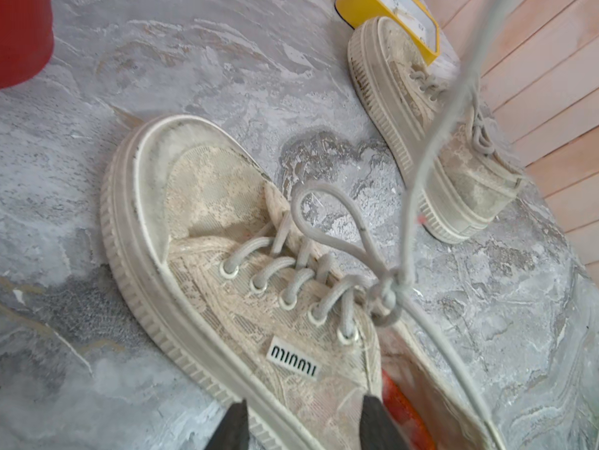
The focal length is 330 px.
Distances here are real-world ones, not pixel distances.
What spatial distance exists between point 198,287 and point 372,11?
38.1 centimetres

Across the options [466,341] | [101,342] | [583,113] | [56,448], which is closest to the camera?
[56,448]

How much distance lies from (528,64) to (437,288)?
50.6 centimetres

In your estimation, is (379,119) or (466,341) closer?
(466,341)

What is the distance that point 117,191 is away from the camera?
0.513ft

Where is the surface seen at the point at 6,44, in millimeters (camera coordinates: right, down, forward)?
(-143, -83, 166)

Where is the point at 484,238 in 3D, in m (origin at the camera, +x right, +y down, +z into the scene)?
(0.220, 0.016, 0.393)

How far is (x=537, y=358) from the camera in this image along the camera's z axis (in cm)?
35.6

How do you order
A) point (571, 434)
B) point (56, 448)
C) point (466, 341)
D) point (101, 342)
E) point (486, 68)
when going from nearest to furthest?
point (56, 448) → point (101, 342) → point (466, 341) → point (571, 434) → point (486, 68)

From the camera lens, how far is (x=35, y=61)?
18.9cm

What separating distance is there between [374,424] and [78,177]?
0.617ft

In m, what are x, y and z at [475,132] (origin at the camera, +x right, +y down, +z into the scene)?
(0.162, -0.079, 0.303)

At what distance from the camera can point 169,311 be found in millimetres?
152

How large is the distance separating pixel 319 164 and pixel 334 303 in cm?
16.0

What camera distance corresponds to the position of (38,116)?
0.614 feet

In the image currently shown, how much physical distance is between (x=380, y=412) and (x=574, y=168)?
2.273 ft

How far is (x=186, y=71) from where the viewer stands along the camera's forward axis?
0.829 ft

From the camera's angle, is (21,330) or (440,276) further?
(440,276)

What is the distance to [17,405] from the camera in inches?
5.54

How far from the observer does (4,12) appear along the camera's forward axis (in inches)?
6.05

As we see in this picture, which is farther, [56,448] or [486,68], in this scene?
[486,68]

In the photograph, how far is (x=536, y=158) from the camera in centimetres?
61.4

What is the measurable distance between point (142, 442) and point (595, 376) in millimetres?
519
